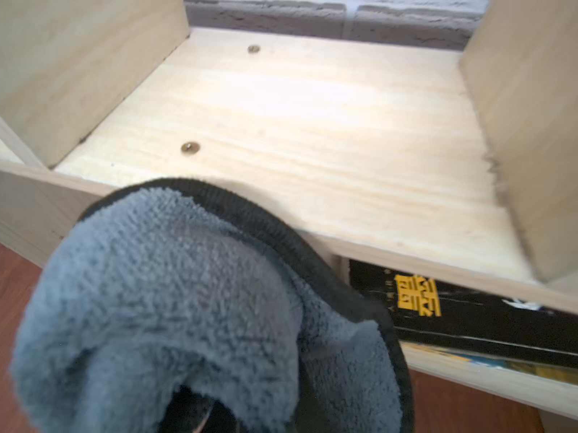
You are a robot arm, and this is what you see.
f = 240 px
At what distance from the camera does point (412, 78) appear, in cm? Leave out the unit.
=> 14.6
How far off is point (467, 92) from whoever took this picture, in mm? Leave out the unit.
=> 138
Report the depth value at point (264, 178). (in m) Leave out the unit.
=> 0.101
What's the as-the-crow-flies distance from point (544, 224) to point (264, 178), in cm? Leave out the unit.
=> 9.2
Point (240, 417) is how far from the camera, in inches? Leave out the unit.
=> 2.4
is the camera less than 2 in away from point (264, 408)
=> No
